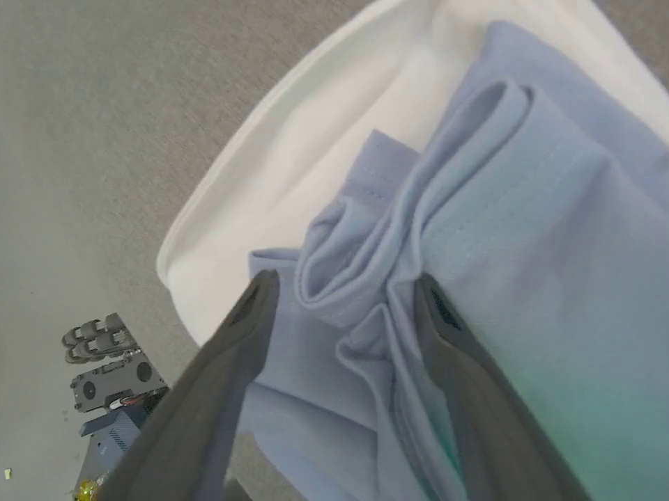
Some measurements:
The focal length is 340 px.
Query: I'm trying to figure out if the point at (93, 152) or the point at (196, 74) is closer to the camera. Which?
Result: point at (196, 74)
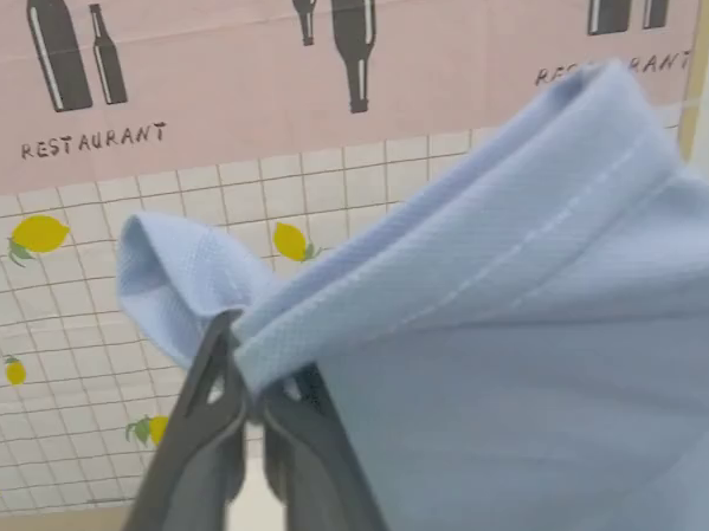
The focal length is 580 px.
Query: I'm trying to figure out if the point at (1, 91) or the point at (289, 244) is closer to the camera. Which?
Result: point at (1, 91)
